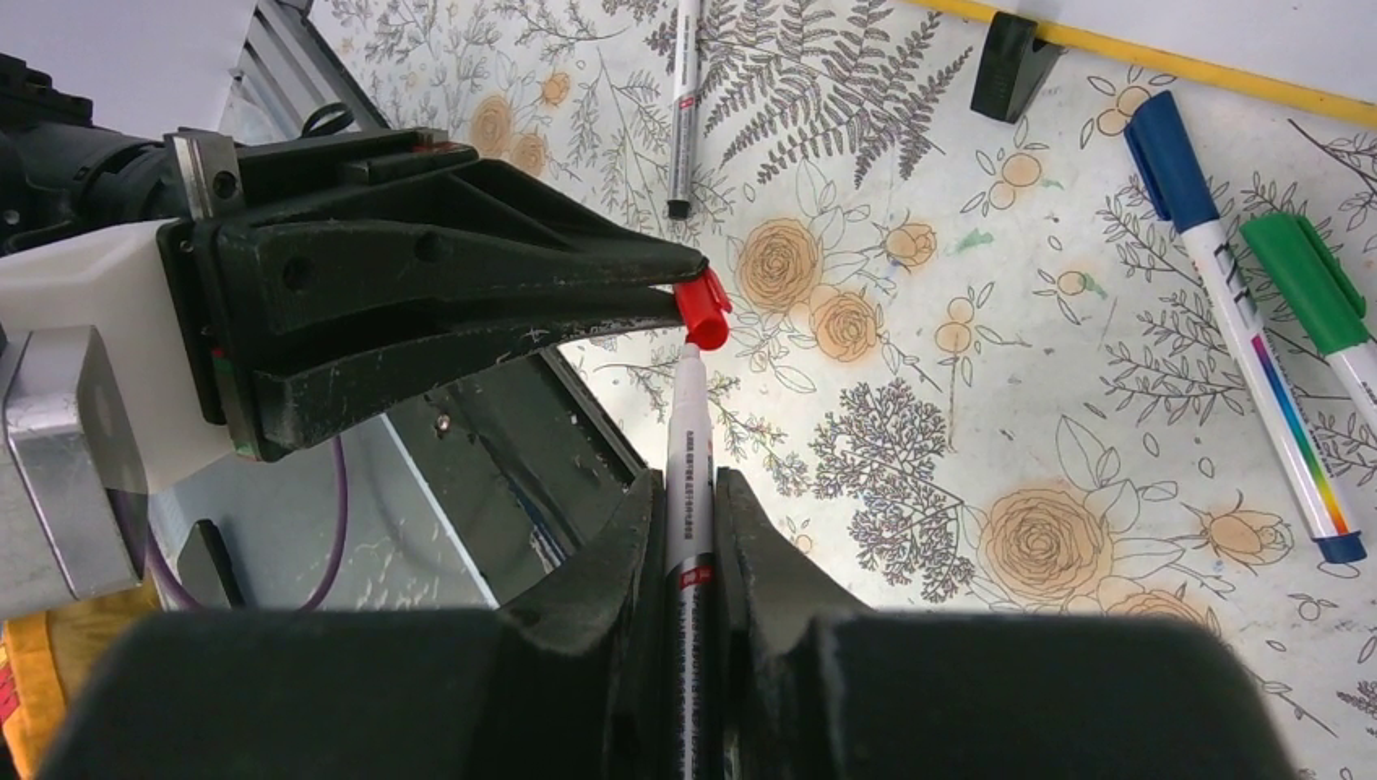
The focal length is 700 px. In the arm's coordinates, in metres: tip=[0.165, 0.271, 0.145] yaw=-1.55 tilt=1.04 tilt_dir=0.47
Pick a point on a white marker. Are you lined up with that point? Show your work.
White marker: at (681, 98)
Spot straight below the gripper: (920, 451)
Gap right in the picture ≈ -0.102 m
Gap up in the picture ≈ 0.157 m
Picture right, in the arm's axes = (cos(yaw), sin(yaw)) = (cos(-1.55), sin(-1.55)) = (0.021, -1.000)
Picture up, in the arm's axes = (-sin(yaw), cos(yaw)) = (1.000, 0.021)
Move = gap right · picture right + gap up · picture up = -0.102 · (0.021, -1.000) + 0.157 · (1.000, 0.021) = (0.155, 0.105) m
Goal = tip + move = (0.165, 0.271) + (0.155, 0.105) = (0.320, 0.376) m
Distance to move = √(0.155² + 0.105²) = 0.187 m
Lined up (within 0.02 m)? 0.187 ≥ 0.02, so no
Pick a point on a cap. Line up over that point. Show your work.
Cap: at (1327, 301)
Spot straight below the gripper: (920, 451)
Gap right in the picture ≈ 0.115 m
Gap up in the picture ≈ 0.045 m
Picture right, in the arm's axes = (cos(yaw), sin(yaw)) = (cos(-1.55), sin(-1.55)) = (0.021, -1.000)
Picture up, in the arm's axes = (-sin(yaw), cos(yaw)) = (1.000, 0.021)
Move = gap right · picture right + gap up · picture up = 0.115 · (0.021, -1.000) + 0.045 · (1.000, 0.021) = (0.047, -0.114) m
Goal = tip + move = (0.165, 0.271) + (0.047, -0.114) = (0.212, 0.157) m
Distance to move = √(0.047² + (-0.114)²) = 0.123 m
Lined up to begin with (within 0.02 m)? 0.123 ≥ 0.02, so no
